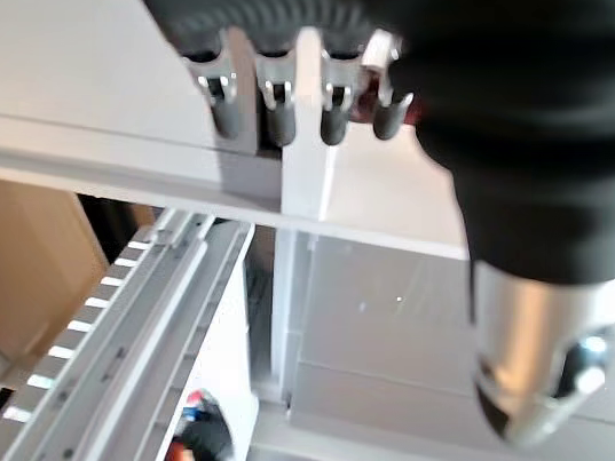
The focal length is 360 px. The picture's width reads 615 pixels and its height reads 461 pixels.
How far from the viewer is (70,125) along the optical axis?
37.3cm

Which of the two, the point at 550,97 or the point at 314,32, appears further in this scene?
the point at 314,32

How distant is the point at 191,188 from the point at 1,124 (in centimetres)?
19.4

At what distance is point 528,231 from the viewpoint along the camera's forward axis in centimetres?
5.8

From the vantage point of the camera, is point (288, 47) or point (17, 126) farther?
point (17, 126)

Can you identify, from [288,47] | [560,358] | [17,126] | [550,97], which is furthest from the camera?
[17,126]

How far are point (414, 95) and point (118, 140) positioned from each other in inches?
15.10

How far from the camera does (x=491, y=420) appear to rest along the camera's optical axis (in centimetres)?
9.2

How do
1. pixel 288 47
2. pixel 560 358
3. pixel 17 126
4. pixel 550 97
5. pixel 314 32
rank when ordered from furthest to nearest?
1. pixel 17 126
2. pixel 314 32
3. pixel 288 47
4. pixel 560 358
5. pixel 550 97

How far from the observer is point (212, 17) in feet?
0.251

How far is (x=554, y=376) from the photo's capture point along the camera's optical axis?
72 mm

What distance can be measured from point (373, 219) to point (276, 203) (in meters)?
0.107

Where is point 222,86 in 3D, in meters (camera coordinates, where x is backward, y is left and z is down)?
(-0.139, 0.032, -0.054)

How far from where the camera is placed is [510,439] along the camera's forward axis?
92mm

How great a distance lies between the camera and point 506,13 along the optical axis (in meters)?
0.048

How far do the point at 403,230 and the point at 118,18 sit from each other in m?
0.306

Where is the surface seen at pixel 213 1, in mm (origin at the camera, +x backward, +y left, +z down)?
(-71, 18, -44)

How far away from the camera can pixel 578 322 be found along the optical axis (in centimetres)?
6.4

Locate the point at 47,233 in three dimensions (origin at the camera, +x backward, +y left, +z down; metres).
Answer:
(-0.893, 0.627, 0.009)

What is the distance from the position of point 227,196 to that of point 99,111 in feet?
0.468

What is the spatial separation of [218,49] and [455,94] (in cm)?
7.9

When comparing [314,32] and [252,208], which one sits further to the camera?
[252,208]

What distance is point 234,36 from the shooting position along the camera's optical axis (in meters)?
0.299
